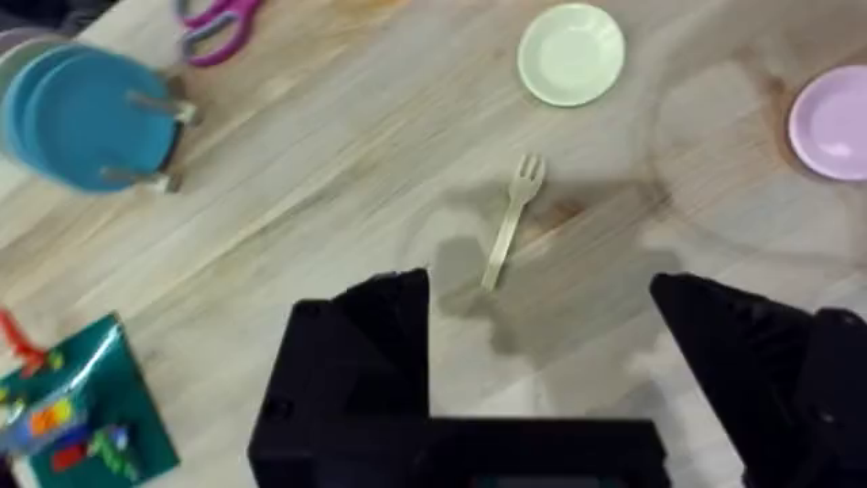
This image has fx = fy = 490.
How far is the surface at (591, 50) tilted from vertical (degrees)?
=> 86°
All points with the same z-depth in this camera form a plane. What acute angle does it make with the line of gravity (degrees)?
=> 78°
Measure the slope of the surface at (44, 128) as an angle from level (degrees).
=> 77°
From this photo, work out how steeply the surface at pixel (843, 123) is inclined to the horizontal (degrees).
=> 2°
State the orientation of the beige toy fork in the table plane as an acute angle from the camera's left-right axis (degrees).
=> 66°
